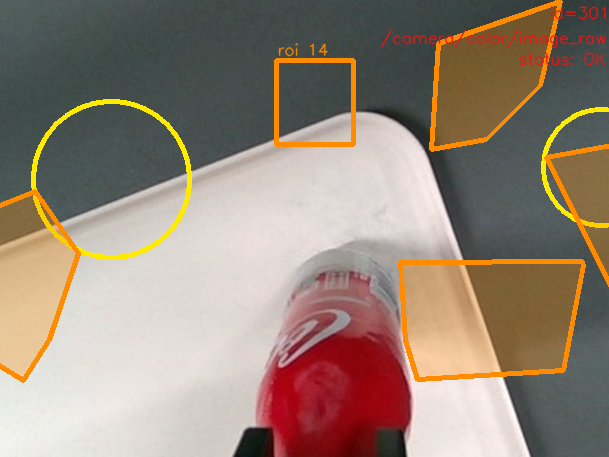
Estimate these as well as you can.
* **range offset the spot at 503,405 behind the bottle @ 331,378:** 4.9 inches.
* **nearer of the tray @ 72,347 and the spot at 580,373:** The spot at 580,373.
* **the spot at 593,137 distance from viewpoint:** 10.9 inches.
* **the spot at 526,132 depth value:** 11.2 inches.
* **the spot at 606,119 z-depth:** 10.8 inches.
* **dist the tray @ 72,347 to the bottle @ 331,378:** 8.5 inches.
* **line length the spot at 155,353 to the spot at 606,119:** 10.0 inches.
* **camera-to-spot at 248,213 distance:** 12.4 inches.
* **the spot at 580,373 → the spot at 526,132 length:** 4.8 inches.
